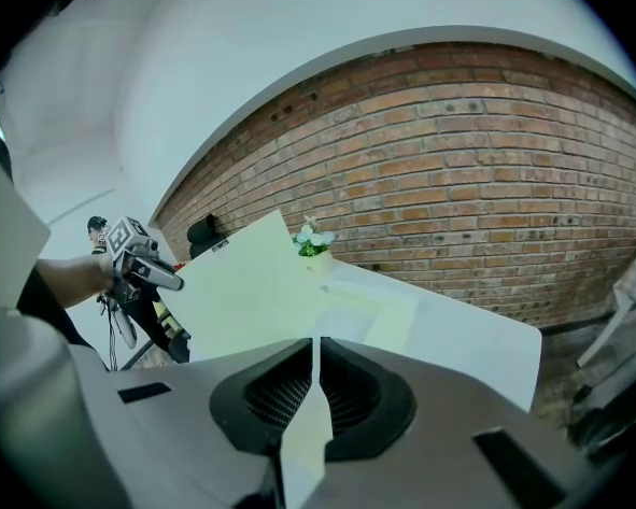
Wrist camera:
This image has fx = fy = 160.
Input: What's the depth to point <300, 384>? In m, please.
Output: 0.09 m
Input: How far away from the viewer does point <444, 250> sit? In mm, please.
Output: 576 mm
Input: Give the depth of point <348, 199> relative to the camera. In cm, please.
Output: 65 cm
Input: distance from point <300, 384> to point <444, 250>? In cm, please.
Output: 73 cm
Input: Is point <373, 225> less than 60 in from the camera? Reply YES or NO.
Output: YES
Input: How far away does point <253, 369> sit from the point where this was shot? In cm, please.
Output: 6 cm
